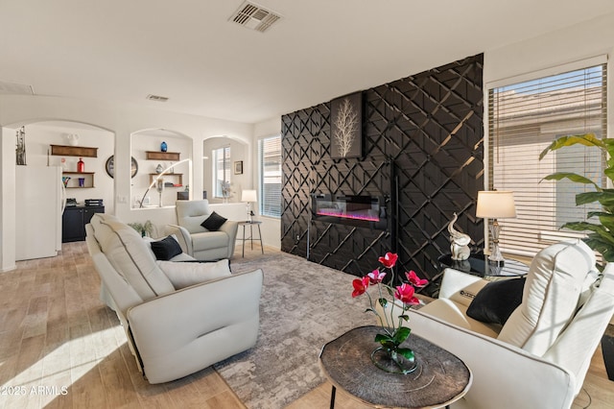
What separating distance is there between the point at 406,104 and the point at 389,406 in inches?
144

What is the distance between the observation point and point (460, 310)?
1973mm

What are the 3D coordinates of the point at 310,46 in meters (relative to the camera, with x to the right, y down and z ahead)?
(0.03, -1.62, 3.03)

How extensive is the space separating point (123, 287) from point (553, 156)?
3.66 metres

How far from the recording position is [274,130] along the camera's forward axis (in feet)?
20.8

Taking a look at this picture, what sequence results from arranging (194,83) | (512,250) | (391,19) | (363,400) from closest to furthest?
(363,400) < (391,19) < (512,250) < (194,83)

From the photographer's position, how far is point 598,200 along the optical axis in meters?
1.85

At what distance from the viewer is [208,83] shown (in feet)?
13.5

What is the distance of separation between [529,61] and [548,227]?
5.20ft

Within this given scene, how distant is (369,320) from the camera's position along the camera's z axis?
2947mm

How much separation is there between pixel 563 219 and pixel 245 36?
341 centimetres

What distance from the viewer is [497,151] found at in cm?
309

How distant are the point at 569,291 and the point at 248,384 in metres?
1.85

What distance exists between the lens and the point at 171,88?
4.38m

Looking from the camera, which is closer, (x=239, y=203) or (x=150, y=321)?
(x=150, y=321)

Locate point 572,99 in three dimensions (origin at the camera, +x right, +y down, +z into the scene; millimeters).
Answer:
(2359, -934, 2633)

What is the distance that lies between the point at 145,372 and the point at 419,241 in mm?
3143

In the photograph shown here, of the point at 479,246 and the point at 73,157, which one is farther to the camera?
the point at 73,157

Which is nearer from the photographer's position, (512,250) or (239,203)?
(512,250)

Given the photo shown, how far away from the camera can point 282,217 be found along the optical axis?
613cm

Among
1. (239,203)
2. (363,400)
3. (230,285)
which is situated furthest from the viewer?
(239,203)

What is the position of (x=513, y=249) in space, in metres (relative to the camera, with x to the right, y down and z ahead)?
(2.11, 0.45, 3.02)

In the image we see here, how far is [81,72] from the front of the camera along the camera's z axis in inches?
147
